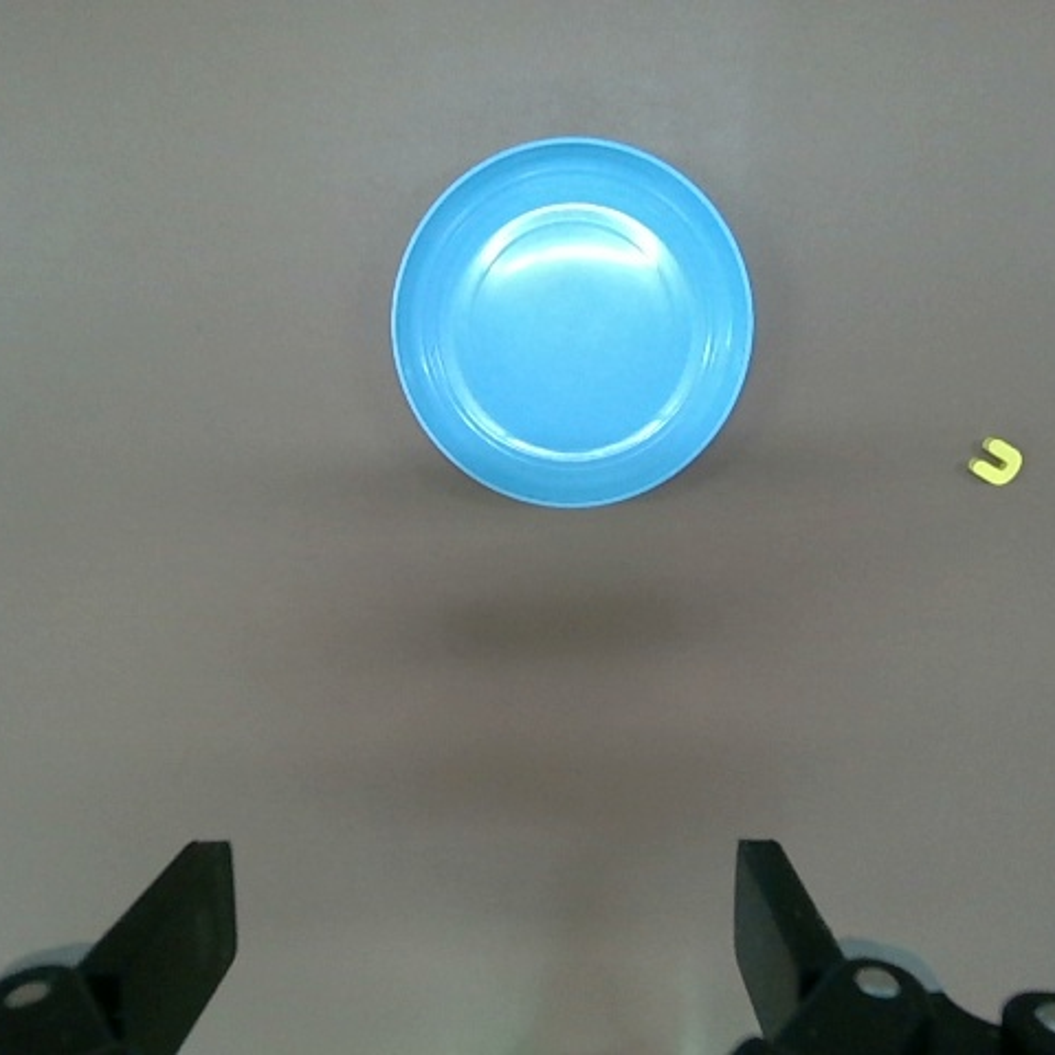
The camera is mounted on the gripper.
the blue plate @ (574, 306) physical width (mm): 197
distance from camera to the blue plate @ (574, 306) (mm): 483
